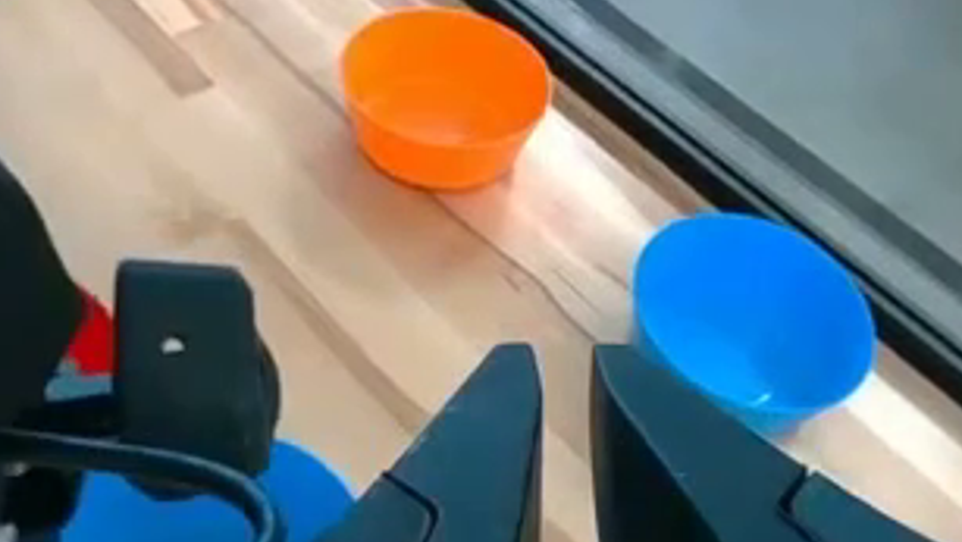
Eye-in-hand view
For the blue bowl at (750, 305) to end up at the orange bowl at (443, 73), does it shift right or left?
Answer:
left
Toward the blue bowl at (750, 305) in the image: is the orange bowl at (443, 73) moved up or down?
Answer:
down
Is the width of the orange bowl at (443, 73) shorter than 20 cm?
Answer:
yes
